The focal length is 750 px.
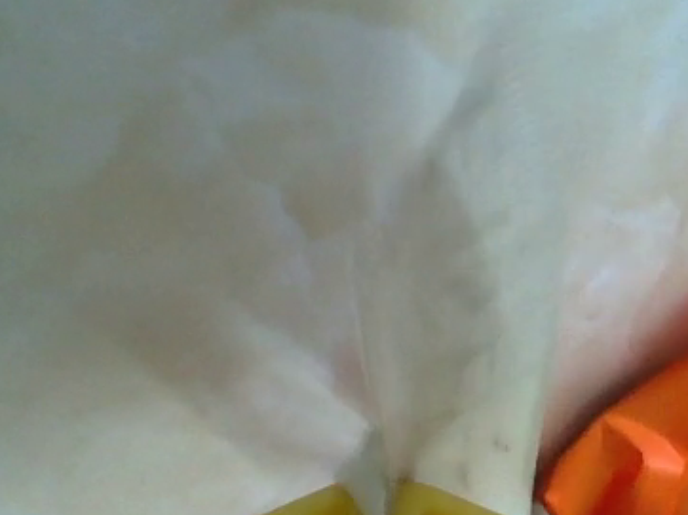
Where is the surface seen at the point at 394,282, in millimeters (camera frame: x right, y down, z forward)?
(8, 4, 115)

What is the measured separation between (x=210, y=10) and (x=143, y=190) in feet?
0.072

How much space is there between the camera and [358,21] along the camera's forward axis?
0.273 ft

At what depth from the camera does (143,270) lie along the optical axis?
9.2 centimetres

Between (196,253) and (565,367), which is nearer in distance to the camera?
(196,253)

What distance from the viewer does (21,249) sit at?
83 mm

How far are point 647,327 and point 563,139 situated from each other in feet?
0.239

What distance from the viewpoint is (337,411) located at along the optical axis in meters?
0.130

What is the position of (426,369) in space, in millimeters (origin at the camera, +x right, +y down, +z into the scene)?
(14, 19, 128)

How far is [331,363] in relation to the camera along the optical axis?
121mm

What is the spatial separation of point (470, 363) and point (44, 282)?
74mm

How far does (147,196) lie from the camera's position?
8.6 cm

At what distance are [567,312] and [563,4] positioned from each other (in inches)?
2.67

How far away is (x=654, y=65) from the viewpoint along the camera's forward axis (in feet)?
0.362

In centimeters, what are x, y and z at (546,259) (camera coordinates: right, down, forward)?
(3.5, 0.0, 12.9)

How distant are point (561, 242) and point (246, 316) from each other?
5.7cm

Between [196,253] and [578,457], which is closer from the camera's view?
[196,253]

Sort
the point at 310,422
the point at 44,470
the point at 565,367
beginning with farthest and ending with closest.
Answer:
the point at 565,367 > the point at 310,422 > the point at 44,470

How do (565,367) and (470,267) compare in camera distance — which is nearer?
(470,267)

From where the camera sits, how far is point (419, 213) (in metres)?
0.108

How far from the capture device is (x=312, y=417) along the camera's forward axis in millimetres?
128

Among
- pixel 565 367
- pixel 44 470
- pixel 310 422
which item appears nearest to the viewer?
pixel 44 470
